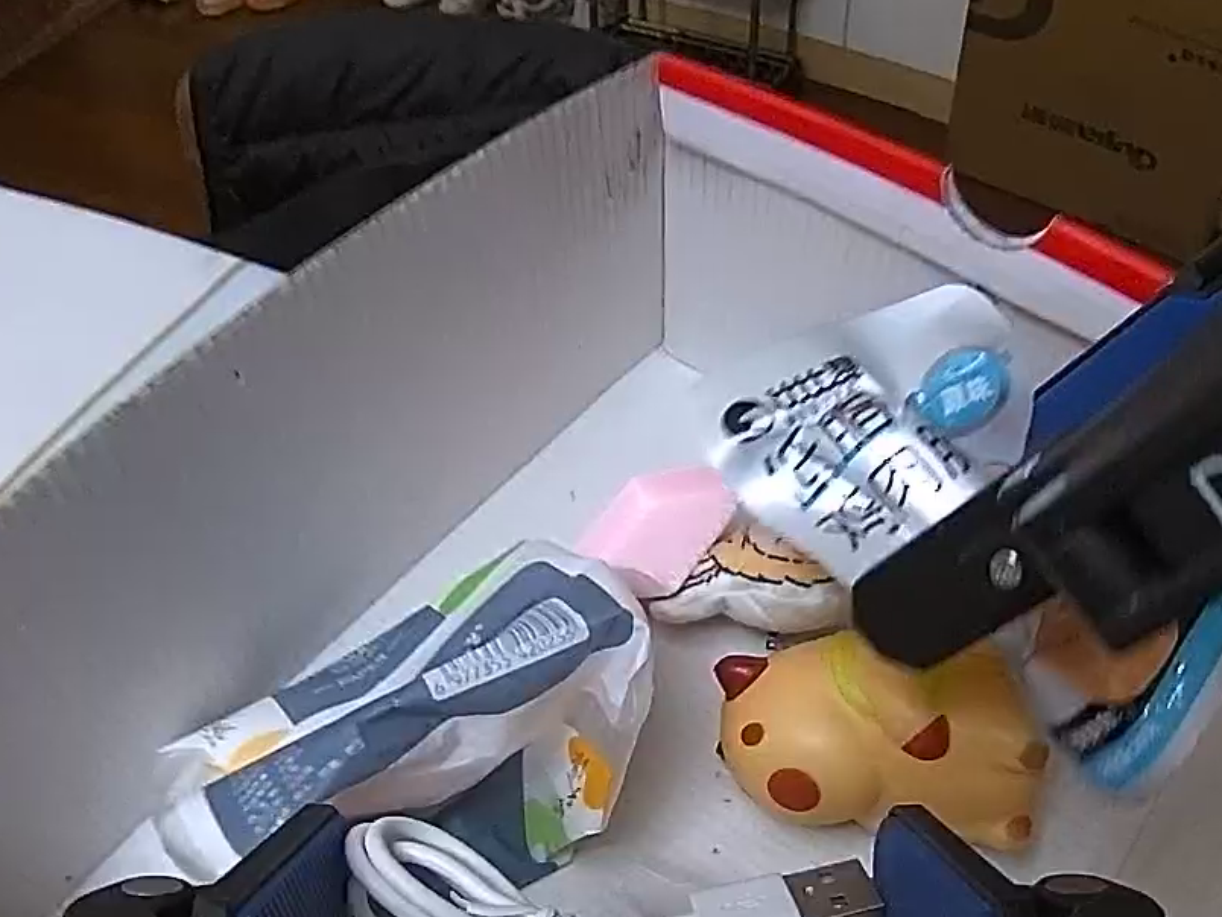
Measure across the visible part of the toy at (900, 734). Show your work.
Physical size ≈ 7.3 cm
Opposite edges: (723, 713), (1047, 753)
Size in the image = √((1047 - 723)² + (753 - 713)²) = 326 px
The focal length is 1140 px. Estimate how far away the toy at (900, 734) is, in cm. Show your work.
Distance = focal length × physical size / size in the image = 1140 × 7.3 / 326 = 25.5 cm
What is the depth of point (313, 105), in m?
0.468
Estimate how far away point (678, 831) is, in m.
0.268
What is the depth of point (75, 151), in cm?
187.2
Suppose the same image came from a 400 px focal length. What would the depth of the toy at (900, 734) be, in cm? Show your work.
Distance = focal length × physical size / size in the image = 400 × 7.3 / 326 = 9.0 cm
